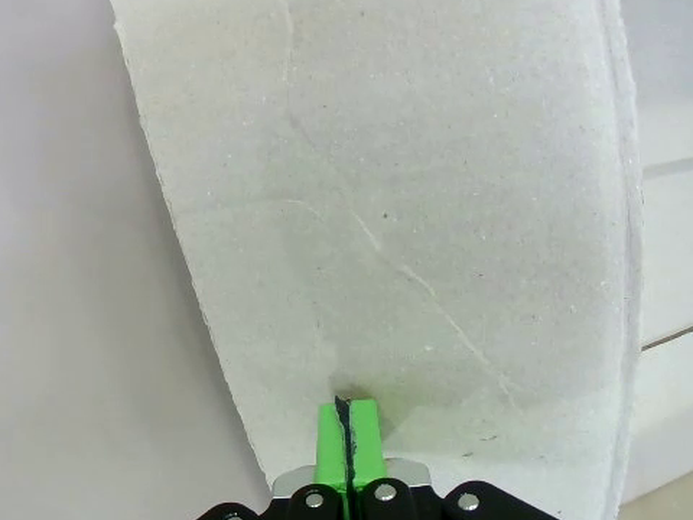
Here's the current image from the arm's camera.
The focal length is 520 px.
camera range gap point x=49, y=387 over point x=111, y=25: 4.2 centimeters
depth reading for point x=563, y=136: 11.9 centimeters
closer one (point x=311, y=321, point x=94, y=145): point x=311, y=321
depth to point x=448, y=393: 14.8 centimeters
point x=412, y=351 depth: 14.5 centimeters
